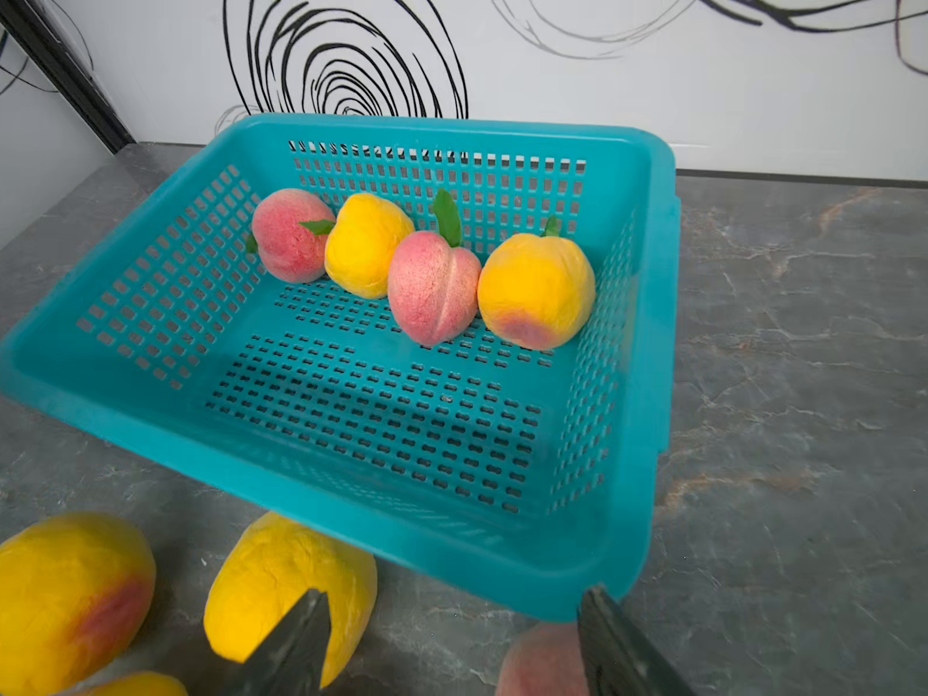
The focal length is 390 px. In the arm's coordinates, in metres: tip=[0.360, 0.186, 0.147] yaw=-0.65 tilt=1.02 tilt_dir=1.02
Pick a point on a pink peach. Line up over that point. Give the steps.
Pink peach: pixel (535, 662)
Spot straight below the gripper: (489, 580)
Offset right in the picture ≈ 0.013 m
Offset up in the picture ≈ -0.024 m
Picture right, in the arm's axes = (cos(yaw), sin(yaw)) = (cos(-0.65), sin(-0.65)) = (0.796, -0.605)
Picture up, in the arm's axes = (-sin(yaw), cos(yaw)) = (0.605, 0.796)
Move = offset right × picture right + offset up × picture up = 0.013 × (0.796, -0.605) + (-0.024) × (0.605, 0.796) = (-0.004, -0.027) m
New position = tip + move = (0.360, 0.186) + (-0.004, -0.027) = (0.356, 0.159) m
Distance to move = √((-0.004)² + (-0.027)²) = 0.027 m
Lined up to begin with (within 0.02 m)? 0.027 ≥ 0.02, so no
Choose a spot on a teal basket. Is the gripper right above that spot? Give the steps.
Teal basket: pixel (440, 129)
Spot straight below the gripper: (489, 580)
Offset right in the picture ≈ -0.026 m
Offset up in the picture ≈ 0.268 m
Picture right, in the arm's axes = (cos(yaw), sin(yaw)) = (cos(-0.65), sin(-0.65)) = (0.796, -0.605)
Picture up, in the arm's axes = (-sin(yaw), cos(yaw)) = (0.605, 0.796)
Move = offset right × picture right + offset up × picture up = -0.026 × (0.796, -0.605) + 0.268 × (0.605, 0.796) = (0.141, 0.229) m
New position = tip + move = (0.360, 0.186) + (0.141, 0.229) = (0.501, 0.415) m
Distance to move = √(0.141² + 0.229²) = 0.269 m
Lined up (within 0.02 m)? 0.269 ≥ 0.02, so no
